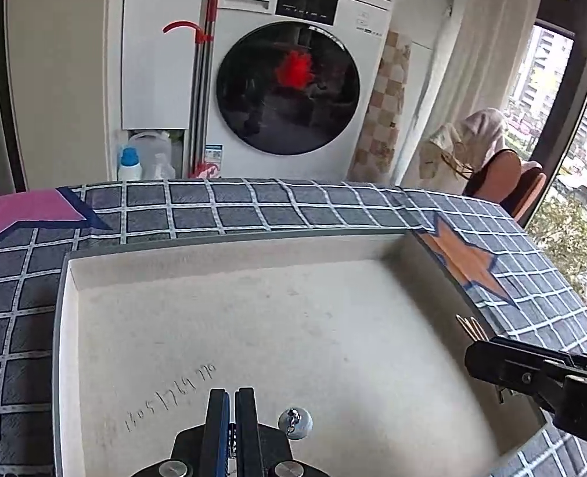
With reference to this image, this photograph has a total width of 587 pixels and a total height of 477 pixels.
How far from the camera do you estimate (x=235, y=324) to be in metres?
0.23

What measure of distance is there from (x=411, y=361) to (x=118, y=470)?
207mm

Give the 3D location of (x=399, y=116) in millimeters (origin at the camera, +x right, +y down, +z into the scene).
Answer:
(448, -514, 1389)

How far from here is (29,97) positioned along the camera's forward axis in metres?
0.68

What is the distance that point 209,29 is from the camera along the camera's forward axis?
844mm

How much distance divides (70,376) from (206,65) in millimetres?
926

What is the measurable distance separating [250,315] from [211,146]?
3.546ft

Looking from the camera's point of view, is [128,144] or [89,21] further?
[128,144]

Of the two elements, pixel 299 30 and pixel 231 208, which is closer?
pixel 231 208

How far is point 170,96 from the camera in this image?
3.642 feet

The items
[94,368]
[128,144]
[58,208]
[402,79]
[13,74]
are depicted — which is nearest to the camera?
[94,368]

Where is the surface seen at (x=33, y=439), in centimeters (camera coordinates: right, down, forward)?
(-14.0, 10.5, 13.3)

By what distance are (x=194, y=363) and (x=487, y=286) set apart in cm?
32.0

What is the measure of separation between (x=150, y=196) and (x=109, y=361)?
19.1cm

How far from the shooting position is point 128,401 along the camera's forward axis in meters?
0.17

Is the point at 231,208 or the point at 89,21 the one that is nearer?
the point at 231,208

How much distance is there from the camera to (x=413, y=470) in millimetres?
174

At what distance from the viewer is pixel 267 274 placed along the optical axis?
27.8cm

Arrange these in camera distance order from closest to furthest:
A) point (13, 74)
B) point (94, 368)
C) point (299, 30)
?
point (94, 368) → point (13, 74) → point (299, 30)

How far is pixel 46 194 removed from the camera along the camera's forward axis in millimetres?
307

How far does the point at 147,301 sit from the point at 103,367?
60 millimetres

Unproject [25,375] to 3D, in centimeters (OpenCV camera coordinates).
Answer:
(-16.2, 7.8, 16.2)

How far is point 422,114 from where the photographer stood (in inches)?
58.53
